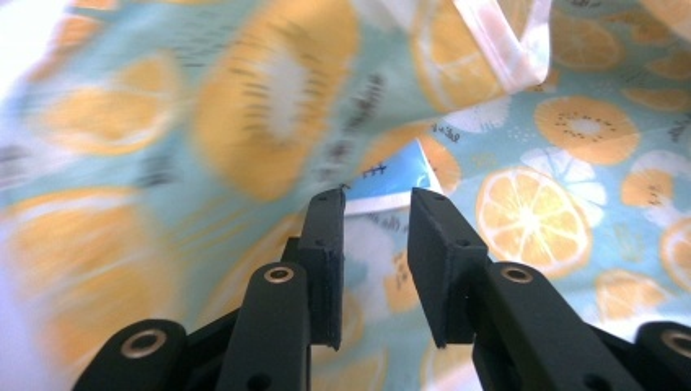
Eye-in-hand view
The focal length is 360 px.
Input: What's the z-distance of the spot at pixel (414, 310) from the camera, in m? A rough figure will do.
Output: approximately 0.14 metres
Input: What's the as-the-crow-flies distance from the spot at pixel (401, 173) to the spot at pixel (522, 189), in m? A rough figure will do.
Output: approximately 0.06 metres
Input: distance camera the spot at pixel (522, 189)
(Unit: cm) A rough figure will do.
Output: approximately 16 centimetres
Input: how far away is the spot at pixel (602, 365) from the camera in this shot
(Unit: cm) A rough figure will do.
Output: approximately 5 centimetres
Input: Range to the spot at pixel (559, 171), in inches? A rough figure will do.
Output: approximately 7 inches
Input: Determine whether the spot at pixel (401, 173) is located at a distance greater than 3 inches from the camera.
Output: yes
